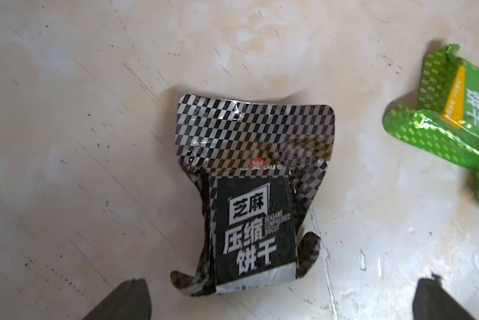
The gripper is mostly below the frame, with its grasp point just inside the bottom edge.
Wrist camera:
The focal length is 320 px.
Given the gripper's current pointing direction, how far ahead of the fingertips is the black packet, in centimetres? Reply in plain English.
For the fingertips to be even with the black packet, the arm must advance 3.3 cm.
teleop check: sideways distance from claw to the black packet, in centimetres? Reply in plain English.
I need to move sideways to line up with the black packet, and the move is 0.9 cm to the left.
